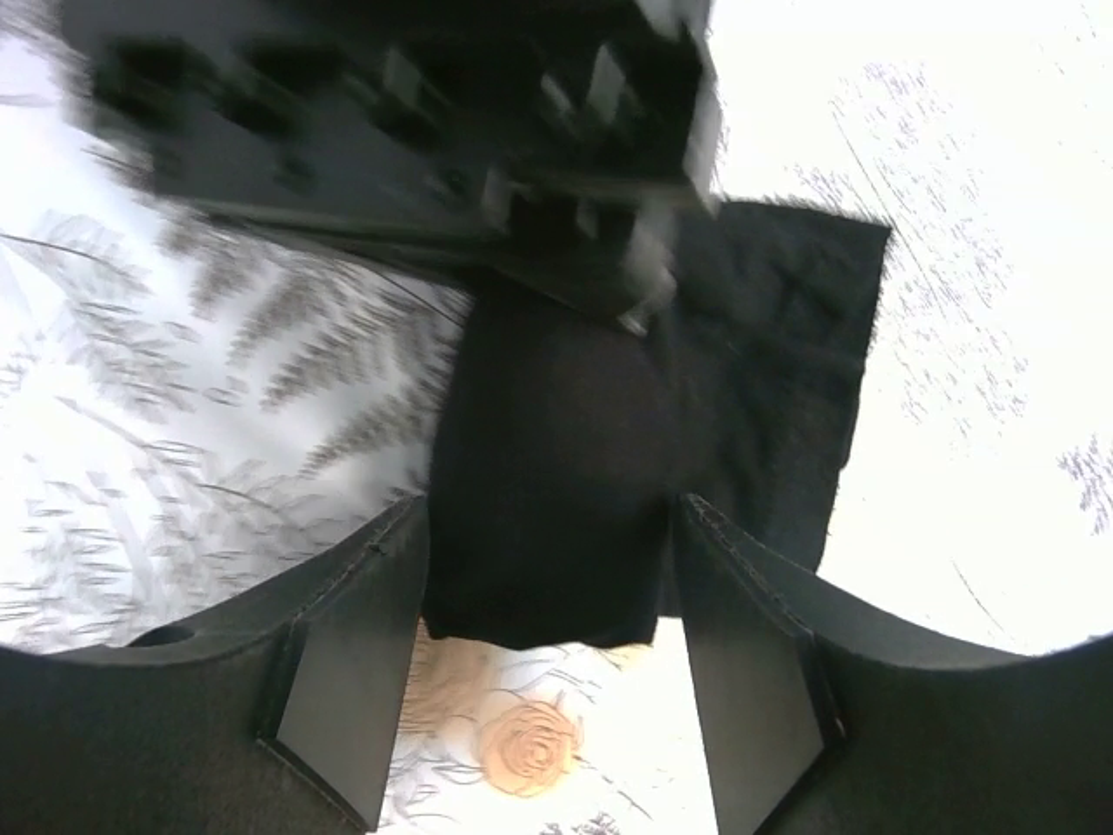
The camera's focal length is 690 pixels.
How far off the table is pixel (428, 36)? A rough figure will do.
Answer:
Around 108 mm
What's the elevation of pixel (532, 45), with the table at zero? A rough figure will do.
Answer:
Around 114 mm
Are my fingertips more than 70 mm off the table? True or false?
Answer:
False
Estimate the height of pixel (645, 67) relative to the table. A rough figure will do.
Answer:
Around 117 mm
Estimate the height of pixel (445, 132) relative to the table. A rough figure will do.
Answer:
Around 104 mm
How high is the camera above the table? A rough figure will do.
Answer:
Around 172 mm
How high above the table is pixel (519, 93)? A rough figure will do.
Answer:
Around 110 mm
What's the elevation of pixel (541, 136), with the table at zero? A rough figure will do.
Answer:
Around 110 mm
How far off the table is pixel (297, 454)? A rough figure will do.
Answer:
Around 0 mm
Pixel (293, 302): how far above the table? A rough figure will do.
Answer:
Around 0 mm
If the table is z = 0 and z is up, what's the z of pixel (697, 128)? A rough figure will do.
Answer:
Around 118 mm
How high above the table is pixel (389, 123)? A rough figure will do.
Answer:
Around 101 mm
